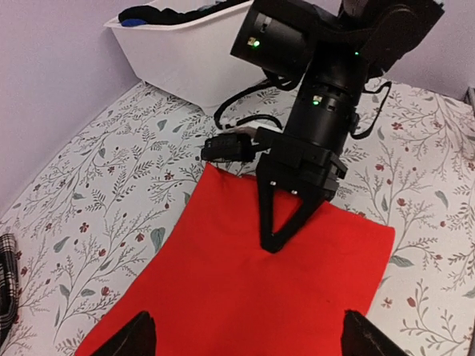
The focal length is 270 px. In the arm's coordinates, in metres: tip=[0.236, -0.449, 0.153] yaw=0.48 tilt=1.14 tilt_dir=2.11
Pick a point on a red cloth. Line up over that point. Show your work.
Red cloth: pixel (243, 314)
Going straight down, the gripper lands at: (269, 354)
Gap right in the image ≈ -0.022 m
Gap up in the image ≈ 0.038 m
Image right, in the arm's axes = (cos(yaw), sin(yaw)) = (cos(0.48), sin(0.48)) = (0.887, 0.462)
Image up, in the arm's axes = (-sin(yaw), cos(yaw)) = (-0.462, 0.887)
Move = gap right × image right + gap up × image up = -0.022 × (0.887, 0.462) + 0.038 × (-0.462, 0.887) = (-0.037, 0.024) m
Goal = tip + move = (0.236, -0.449) + (-0.037, 0.024) = (0.199, -0.425) m
Distance to move = √((-0.037)² + 0.024²) = 0.044 m
Lined up to begin with (within 0.02 m)? 0.044 ≥ 0.02, so no
